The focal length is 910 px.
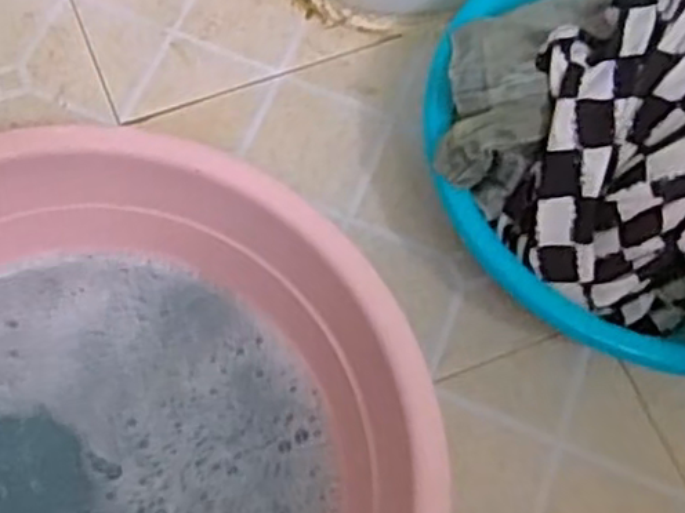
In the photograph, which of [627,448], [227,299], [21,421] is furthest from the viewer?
[627,448]

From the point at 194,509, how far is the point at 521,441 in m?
0.259

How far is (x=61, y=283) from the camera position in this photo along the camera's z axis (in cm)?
63.2

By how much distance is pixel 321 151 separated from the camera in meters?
0.787

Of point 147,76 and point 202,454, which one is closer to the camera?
point 202,454

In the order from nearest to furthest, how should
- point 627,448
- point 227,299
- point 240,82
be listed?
point 227,299 < point 627,448 < point 240,82

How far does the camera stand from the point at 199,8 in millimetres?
821

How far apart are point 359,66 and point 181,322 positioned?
1.022 feet

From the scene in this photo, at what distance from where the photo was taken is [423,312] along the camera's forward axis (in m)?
0.743

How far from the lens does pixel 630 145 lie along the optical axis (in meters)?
0.619

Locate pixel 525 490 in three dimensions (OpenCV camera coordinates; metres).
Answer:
(0.133, 0.173, 0.701)

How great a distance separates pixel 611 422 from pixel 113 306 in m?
0.391

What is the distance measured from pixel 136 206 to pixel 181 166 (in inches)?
2.45

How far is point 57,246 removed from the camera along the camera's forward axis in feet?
2.059

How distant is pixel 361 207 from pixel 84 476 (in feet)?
1.051

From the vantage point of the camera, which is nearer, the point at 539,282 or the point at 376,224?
the point at 539,282

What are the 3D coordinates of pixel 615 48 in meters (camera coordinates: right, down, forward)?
(0.182, -0.141, 0.636)

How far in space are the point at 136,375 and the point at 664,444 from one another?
0.410 meters

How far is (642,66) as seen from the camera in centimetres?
62.0

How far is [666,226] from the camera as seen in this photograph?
2.041ft

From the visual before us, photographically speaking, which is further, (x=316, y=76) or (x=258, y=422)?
(x=316, y=76)

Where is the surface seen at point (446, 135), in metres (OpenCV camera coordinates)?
(0.072, -0.086, 0.653)

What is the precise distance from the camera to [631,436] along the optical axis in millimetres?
732
